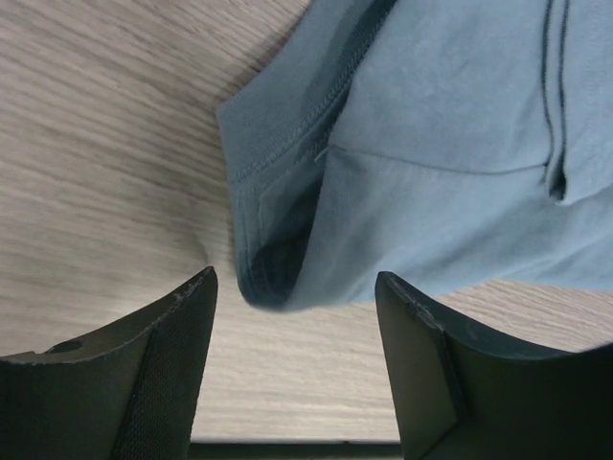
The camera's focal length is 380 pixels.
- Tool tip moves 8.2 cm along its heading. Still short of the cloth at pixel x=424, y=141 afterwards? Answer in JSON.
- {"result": false}
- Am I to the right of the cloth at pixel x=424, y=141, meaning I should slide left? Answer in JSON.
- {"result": false}
